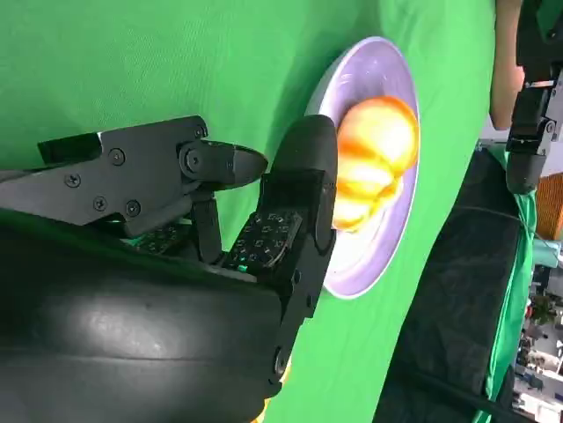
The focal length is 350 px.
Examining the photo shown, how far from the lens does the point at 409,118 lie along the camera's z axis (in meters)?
0.272

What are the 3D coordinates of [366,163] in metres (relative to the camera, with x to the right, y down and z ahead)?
(0.062, -0.038, 0.255)

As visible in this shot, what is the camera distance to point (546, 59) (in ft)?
0.891

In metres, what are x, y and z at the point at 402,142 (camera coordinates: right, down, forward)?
(0.093, -0.056, 0.266)

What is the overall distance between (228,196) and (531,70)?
273 millimetres

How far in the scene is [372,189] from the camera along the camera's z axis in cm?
26.2

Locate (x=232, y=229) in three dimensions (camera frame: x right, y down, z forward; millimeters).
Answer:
(-30, 9, 213)

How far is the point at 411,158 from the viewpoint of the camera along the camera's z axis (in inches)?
10.99

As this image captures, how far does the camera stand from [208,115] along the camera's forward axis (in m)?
0.184

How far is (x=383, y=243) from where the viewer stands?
38.0 cm

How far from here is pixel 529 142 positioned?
296 mm

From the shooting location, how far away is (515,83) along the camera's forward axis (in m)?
0.648

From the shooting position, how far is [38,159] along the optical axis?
125mm
